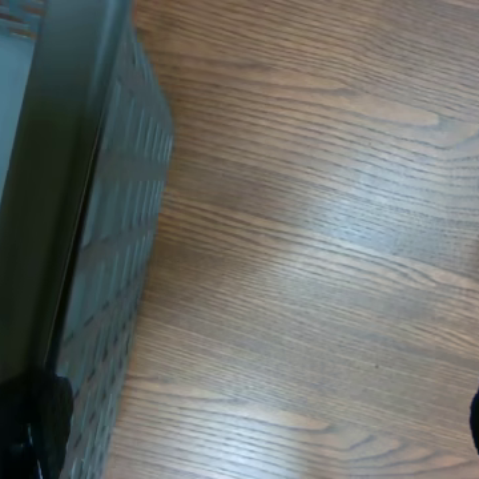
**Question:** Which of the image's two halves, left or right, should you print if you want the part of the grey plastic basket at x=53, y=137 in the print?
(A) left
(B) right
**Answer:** A

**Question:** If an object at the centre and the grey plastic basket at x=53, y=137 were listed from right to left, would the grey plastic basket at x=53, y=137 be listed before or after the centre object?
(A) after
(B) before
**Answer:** A

